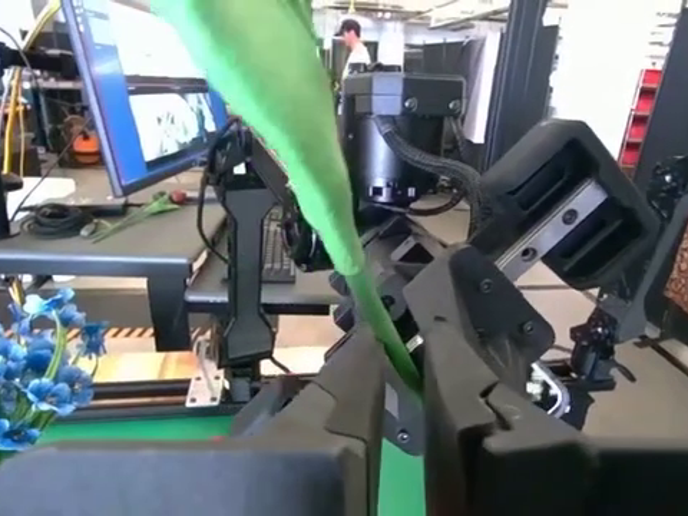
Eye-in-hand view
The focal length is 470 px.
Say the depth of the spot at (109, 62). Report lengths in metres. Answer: 0.839 metres
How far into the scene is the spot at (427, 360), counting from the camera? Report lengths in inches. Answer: 3.4 inches
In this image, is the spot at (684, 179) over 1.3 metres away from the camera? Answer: no
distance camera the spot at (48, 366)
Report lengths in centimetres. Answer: 36.3 centimetres
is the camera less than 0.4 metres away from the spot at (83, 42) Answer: no
